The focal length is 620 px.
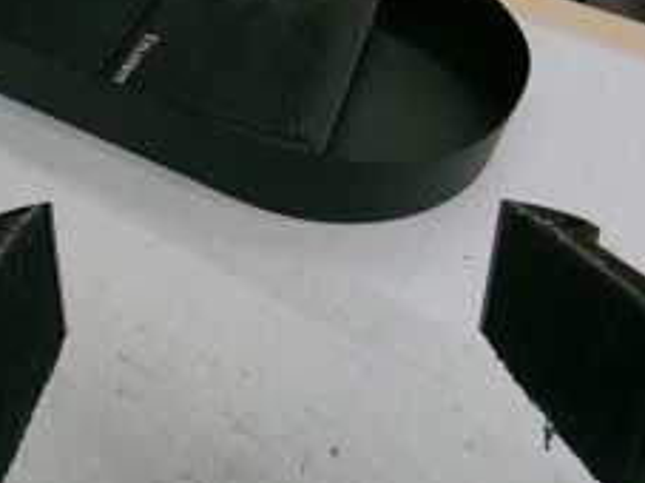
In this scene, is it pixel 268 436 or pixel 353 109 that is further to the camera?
pixel 353 109

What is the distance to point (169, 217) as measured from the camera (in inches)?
8.15

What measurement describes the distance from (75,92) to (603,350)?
18.5 cm

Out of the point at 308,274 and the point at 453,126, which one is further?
the point at 453,126

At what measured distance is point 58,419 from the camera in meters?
0.15

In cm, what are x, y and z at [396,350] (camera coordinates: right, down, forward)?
(2.2, 3.4, 19.3)

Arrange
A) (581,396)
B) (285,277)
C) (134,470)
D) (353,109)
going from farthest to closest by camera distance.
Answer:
(353,109) > (285,277) > (134,470) > (581,396)

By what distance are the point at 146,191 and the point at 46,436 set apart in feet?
0.30

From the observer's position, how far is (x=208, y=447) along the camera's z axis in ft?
0.52

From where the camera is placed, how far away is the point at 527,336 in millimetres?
109

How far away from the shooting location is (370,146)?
0.813 ft

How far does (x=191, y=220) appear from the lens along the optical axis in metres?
0.21

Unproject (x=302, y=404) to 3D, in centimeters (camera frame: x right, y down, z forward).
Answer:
(-0.6, 4.6, 17.4)

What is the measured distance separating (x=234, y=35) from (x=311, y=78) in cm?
3.9

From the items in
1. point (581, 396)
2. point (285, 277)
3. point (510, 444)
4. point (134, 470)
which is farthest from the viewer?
point (285, 277)

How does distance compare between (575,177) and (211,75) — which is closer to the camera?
(211,75)

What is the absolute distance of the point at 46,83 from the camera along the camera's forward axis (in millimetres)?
212

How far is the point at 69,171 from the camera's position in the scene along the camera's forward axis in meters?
0.21

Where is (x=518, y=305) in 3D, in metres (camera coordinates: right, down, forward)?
(0.033, 0.011, 0.112)

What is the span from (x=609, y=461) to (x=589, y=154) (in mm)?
208

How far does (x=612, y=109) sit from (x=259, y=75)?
6.42 inches

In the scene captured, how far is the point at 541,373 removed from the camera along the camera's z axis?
106 millimetres

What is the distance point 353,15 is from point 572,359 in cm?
21.4
